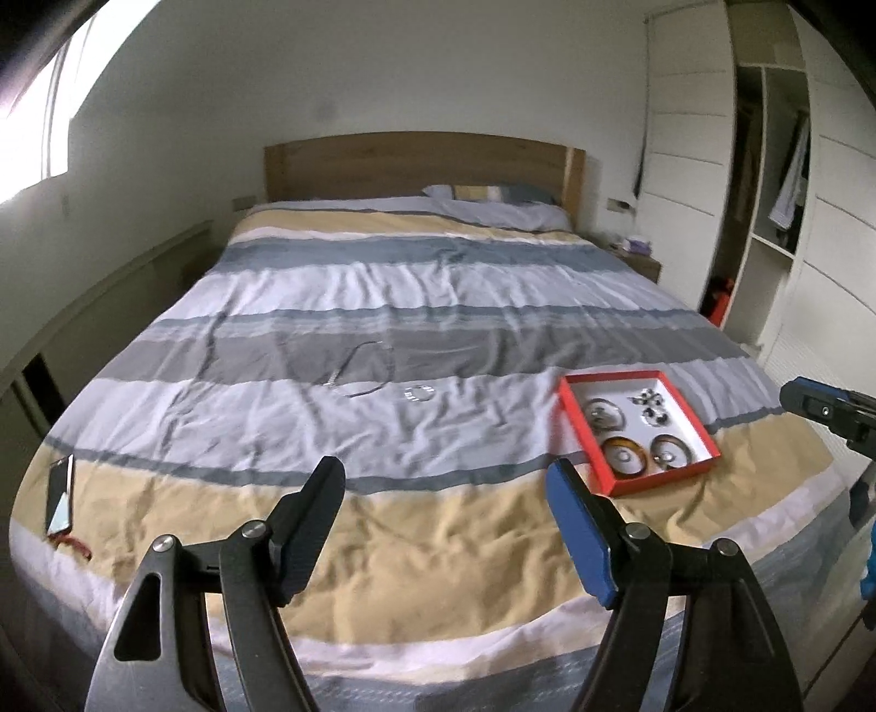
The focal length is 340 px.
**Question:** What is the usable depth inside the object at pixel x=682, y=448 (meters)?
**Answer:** 0.032 m

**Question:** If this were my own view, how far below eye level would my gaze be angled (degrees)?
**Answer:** 34 degrees

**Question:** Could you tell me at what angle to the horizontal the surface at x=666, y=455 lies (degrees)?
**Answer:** 0 degrees

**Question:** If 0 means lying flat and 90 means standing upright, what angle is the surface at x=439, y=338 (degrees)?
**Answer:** 0 degrees

